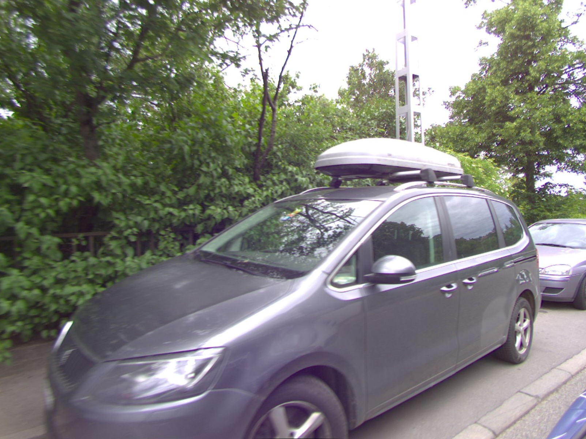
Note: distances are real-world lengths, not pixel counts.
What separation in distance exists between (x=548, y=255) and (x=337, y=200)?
4971 millimetres

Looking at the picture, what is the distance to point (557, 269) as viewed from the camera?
5694mm

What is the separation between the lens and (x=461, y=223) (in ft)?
9.52

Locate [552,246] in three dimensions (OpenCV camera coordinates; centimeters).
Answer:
(450, 44, 621)

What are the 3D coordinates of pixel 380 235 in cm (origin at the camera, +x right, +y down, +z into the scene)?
(69, 11, 282)

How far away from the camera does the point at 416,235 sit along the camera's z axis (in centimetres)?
281

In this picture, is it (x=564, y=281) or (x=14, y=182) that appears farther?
(x=564, y=281)

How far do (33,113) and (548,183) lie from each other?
16.5 m

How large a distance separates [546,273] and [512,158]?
953 cm

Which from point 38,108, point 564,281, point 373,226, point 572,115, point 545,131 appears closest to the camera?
point 373,226

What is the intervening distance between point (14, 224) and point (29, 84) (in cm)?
118

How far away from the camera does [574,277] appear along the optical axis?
5.49m

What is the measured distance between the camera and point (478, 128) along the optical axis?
568 inches

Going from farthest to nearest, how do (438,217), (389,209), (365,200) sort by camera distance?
1. (365,200)
2. (438,217)
3. (389,209)

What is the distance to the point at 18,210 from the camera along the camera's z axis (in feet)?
10.5

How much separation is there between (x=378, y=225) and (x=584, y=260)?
5.31m

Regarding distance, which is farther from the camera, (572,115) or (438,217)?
(572,115)

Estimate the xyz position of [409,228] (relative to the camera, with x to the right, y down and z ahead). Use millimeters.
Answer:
(852, 66, 2623)

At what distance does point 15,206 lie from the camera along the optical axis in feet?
10.6

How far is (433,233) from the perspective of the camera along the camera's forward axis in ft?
9.33

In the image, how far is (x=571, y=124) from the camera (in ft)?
44.4

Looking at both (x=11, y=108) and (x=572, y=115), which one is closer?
(x=11, y=108)

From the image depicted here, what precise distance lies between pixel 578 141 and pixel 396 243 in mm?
12687
